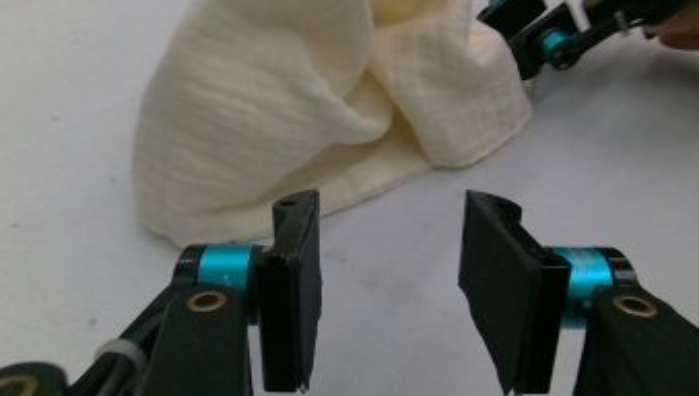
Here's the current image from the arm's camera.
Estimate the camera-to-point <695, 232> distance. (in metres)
Looking through the camera, point <695, 232> is about 0.196 metres away.
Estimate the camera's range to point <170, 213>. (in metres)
In camera coordinates, point <170, 213> has a depth of 0.166 metres.
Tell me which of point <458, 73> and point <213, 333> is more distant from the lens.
Comparing point <213, 333> and point <458, 73>, the more distant object is point <458, 73>.
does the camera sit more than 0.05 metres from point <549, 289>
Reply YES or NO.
YES
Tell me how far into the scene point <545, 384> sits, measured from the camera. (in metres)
From where the picture was taken, point <545, 384> is about 0.076 metres away.
